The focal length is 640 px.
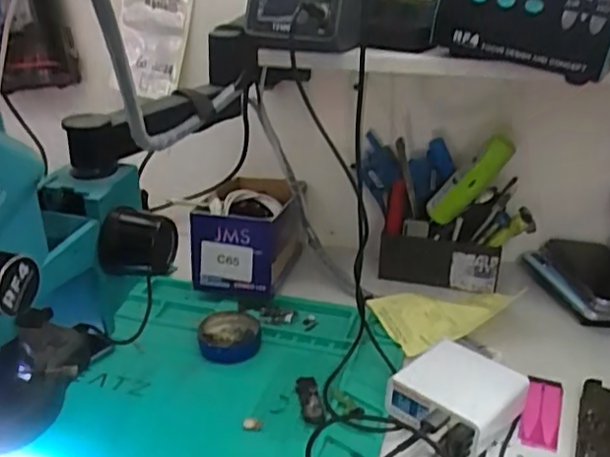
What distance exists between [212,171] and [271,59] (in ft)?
0.721

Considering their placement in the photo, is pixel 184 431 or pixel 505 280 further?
pixel 505 280

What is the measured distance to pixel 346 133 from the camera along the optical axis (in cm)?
79.8

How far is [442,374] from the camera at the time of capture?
53.5 centimetres

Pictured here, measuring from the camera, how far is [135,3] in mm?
869

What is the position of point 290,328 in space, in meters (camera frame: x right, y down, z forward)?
(-0.016, 0.105, 0.674)

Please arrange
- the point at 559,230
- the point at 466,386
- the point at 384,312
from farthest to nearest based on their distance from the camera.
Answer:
1. the point at 559,230
2. the point at 384,312
3. the point at 466,386

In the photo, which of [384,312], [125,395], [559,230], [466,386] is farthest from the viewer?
[559,230]

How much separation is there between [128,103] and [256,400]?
281mm

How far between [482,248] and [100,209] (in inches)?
17.47

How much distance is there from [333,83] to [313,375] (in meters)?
0.300

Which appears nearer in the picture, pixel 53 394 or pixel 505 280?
pixel 53 394

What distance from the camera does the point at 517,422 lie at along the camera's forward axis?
0.543 meters

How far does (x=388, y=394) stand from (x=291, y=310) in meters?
0.186

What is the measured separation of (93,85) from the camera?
84.3 cm

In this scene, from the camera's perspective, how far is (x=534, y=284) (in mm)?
812

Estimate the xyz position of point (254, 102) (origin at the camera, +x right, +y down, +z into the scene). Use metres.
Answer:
(-0.054, -0.135, 0.691)

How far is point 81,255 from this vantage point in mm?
478

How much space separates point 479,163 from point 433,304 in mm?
159

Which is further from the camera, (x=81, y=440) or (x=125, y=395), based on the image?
(x=125, y=395)

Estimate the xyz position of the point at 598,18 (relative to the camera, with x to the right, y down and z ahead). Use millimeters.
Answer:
(236, -169, 516)

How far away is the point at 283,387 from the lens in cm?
58.4

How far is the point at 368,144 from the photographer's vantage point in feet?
2.744
